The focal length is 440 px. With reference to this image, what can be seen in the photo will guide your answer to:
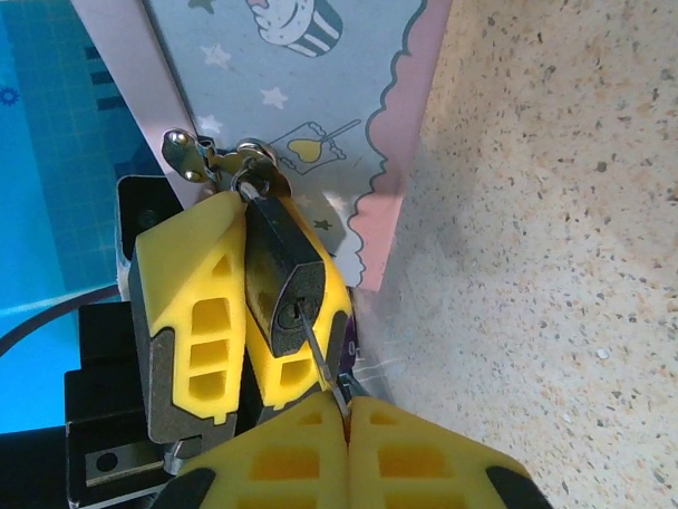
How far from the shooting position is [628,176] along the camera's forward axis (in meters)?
0.12

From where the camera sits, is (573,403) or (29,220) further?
(29,220)

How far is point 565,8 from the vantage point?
0.13 m

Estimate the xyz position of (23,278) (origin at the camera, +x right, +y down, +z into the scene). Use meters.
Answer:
(-0.488, 0.037, 0.673)

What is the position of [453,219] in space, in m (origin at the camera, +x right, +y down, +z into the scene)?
(0.061, -0.019, 0.233)

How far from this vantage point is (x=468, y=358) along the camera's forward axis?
0.25m

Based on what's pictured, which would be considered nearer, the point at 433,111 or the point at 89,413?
the point at 89,413

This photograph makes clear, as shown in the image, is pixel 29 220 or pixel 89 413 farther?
pixel 29 220

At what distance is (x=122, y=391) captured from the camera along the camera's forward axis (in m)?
0.15

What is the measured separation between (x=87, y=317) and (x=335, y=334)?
0.320ft

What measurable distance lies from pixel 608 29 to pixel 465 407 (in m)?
0.22

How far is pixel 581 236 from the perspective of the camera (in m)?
0.14

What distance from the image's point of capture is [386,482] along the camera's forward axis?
0.197 ft

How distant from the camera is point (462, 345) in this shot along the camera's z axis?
25.6cm

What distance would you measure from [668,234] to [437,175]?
0.14 metres

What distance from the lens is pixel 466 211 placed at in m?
0.22

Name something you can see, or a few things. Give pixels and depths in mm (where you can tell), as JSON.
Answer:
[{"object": "padlock", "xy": [282, 290], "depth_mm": 104}, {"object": "key", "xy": [316, 344]}]

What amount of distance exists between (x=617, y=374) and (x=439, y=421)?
0.20 metres
